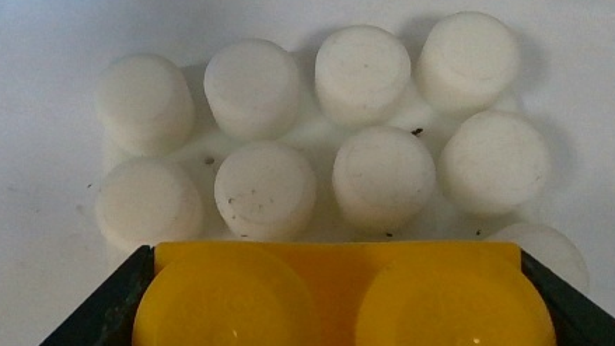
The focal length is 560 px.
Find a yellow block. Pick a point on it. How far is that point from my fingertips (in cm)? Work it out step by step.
Where the fingertips would meet: at (330, 268), depth: about 10.2 cm
Yellow block: at (423, 341), depth: about 7.1 cm
Forward = object depth - fingertip depth = 7.1 - 10.2 = -3.1 cm
Right of the fingertips: about 0.9 cm
Down from the fingertips: about 0.4 cm
Distance = sqrt(forward^2 + right^2 + down^2) = sqrt((-3.1)^2 + 0.9^2 + 0.4^2) = 3.3 cm
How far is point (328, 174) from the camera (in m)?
0.161
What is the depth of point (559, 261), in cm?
13.5
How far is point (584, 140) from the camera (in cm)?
17.0
